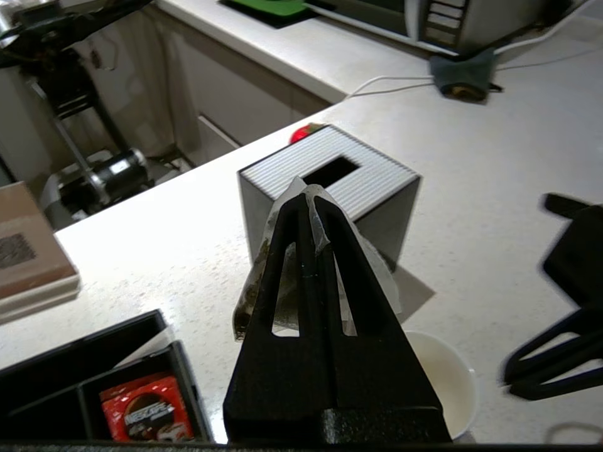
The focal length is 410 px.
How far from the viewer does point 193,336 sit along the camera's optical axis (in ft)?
1.494

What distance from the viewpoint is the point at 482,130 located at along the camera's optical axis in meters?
0.717

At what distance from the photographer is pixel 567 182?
62.6 centimetres

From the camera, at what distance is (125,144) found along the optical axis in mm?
1344

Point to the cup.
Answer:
(447,382)

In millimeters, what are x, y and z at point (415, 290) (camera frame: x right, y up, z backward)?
(135, -78, -497)

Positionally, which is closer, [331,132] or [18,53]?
[331,132]

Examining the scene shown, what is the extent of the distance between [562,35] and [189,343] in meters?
1.036

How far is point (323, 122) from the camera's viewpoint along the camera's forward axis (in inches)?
29.12

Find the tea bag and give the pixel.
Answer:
[289, 289]

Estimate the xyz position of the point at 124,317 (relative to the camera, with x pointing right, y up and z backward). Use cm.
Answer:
(-20.9, -10.9, -47.0)

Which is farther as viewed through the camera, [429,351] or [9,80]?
[9,80]

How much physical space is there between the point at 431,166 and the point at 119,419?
0.544 m

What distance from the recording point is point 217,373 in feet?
1.396

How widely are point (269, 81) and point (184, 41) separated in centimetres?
48.1

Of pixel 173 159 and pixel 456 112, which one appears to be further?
pixel 173 159

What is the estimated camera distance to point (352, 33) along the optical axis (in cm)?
100.1

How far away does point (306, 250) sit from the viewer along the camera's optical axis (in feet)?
0.341

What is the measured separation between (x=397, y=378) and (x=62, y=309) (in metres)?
0.510
